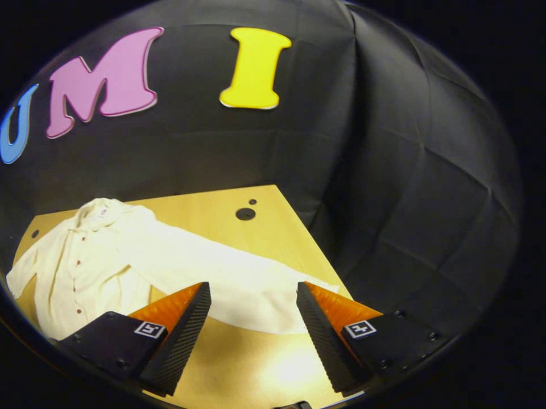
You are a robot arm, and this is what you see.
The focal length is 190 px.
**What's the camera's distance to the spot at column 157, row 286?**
About 24.8 centimeters.

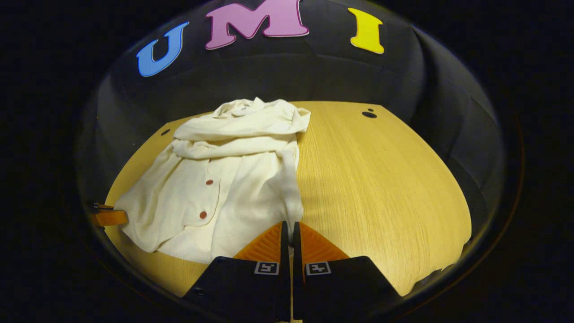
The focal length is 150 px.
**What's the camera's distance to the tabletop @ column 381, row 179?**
About 23.2 centimeters.

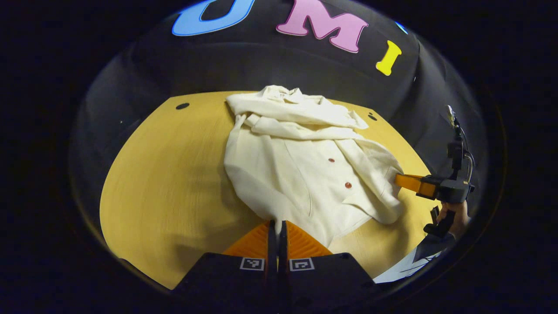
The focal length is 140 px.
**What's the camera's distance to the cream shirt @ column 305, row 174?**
About 23.4 centimeters.

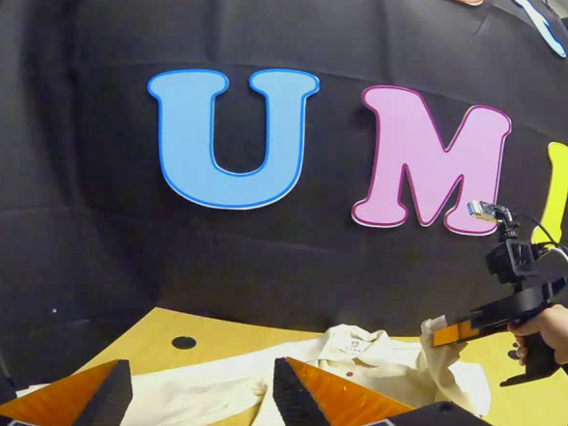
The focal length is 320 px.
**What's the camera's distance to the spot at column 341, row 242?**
About 61.0 centimeters.

